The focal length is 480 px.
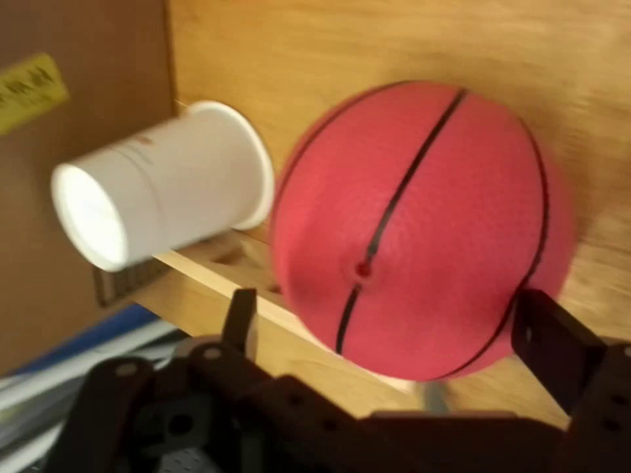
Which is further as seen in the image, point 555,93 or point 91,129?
point 91,129

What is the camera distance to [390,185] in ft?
0.485

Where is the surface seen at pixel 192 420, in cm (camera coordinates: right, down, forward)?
(-2.9, 4.4, 11.2)

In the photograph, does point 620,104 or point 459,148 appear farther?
point 620,104

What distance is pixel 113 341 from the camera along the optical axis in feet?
2.812

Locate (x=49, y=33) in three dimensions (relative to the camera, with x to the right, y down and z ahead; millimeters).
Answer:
(-140, -107, 249)

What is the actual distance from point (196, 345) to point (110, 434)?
33 mm

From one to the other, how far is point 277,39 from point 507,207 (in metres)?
0.181

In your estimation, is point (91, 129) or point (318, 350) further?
point (318, 350)

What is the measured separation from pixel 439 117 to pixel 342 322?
0.246 ft

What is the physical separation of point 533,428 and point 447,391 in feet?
0.713

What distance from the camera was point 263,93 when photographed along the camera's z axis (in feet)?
0.965

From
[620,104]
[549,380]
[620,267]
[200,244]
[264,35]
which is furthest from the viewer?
[200,244]

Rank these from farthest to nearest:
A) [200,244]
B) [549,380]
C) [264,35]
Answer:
[200,244] → [264,35] → [549,380]

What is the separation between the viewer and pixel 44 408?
1.006 meters

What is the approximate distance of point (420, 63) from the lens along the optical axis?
0.233 meters

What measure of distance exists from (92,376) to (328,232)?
83 mm

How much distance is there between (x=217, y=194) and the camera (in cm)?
29.1

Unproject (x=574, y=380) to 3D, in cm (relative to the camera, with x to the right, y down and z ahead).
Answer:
(6.8, 3.8, 13.0)

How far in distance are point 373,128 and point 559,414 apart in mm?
202

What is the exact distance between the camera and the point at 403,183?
147mm

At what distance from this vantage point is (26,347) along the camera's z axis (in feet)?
0.981

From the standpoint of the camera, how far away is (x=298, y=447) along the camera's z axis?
0.080 m
